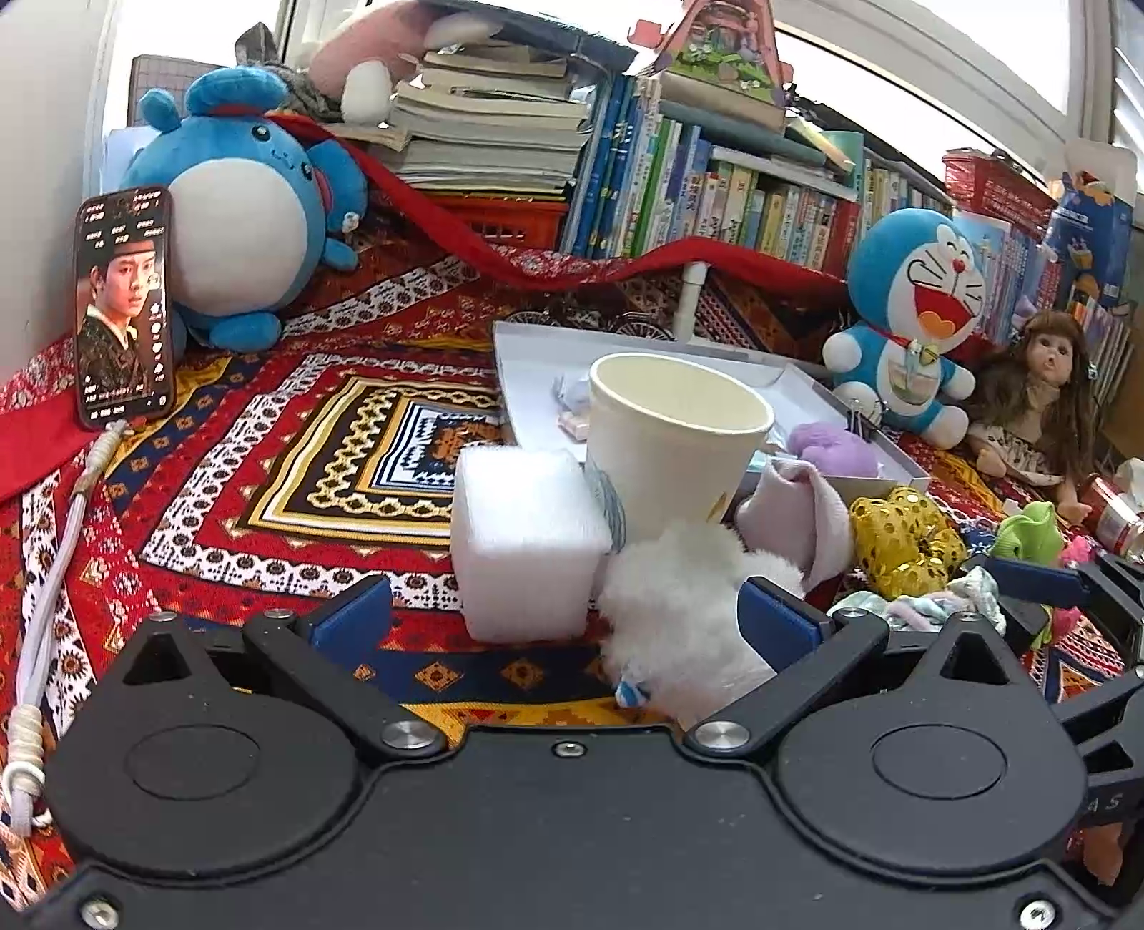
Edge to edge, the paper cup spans 6.4 centimetres.
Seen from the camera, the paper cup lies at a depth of 18.2 centimetres.
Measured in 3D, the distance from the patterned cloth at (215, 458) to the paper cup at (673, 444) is 24.7 centimetres.
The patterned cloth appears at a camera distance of 25.5 centimetres.
